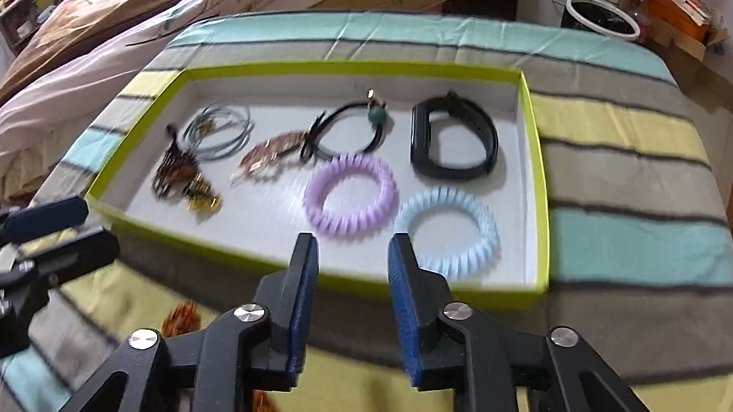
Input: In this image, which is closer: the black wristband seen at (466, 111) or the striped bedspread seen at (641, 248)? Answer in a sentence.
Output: In this photo, of the black wristband seen at (466, 111) and the striped bedspread, the one closer to the camera is the striped bedspread.
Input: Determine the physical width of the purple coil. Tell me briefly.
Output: Width-wise, the purple coil comes in at 2.1 inches.
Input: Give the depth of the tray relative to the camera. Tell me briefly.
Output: The tray sits 7.8 inches from the camera.
